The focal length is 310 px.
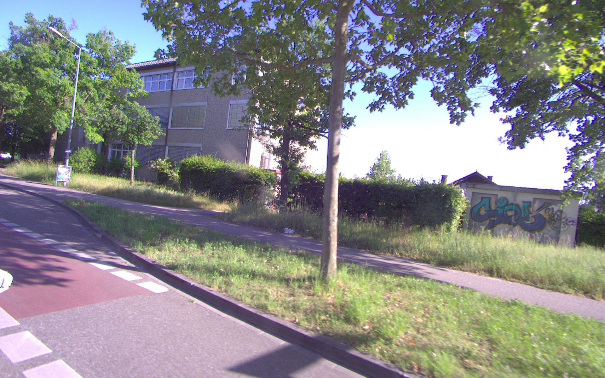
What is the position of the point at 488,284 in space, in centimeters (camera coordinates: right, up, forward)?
(389, -177, 653)

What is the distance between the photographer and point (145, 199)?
1526 centimetres

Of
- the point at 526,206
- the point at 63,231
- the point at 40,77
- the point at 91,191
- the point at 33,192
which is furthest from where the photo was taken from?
the point at 40,77

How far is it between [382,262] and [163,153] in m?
29.3

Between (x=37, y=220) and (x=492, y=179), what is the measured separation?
2281 inches

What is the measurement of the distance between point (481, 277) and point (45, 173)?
88.0ft

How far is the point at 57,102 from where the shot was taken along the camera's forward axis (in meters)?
23.1

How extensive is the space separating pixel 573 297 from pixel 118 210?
13137 millimetres

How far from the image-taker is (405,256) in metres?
8.68

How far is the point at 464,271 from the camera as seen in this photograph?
25.1ft

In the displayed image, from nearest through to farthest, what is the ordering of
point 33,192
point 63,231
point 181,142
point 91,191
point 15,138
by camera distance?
point 63,231 < point 33,192 < point 91,191 < point 181,142 < point 15,138

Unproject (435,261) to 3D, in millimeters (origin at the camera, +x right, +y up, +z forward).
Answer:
(3490, -1635, 8251)

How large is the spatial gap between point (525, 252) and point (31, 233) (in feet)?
43.8

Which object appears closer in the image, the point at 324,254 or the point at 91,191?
the point at 324,254

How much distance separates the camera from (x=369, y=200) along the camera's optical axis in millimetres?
14556

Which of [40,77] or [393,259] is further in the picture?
[40,77]

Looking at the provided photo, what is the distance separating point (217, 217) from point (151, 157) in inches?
944

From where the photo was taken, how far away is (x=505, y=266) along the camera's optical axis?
25.0 feet

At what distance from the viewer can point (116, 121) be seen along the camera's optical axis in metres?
18.2

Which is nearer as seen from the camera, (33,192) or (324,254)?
(324,254)

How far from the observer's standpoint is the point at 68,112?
25393 mm

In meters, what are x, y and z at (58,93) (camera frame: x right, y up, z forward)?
(-17.03, 6.98, 21.60)

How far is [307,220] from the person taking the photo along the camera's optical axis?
41.3 feet
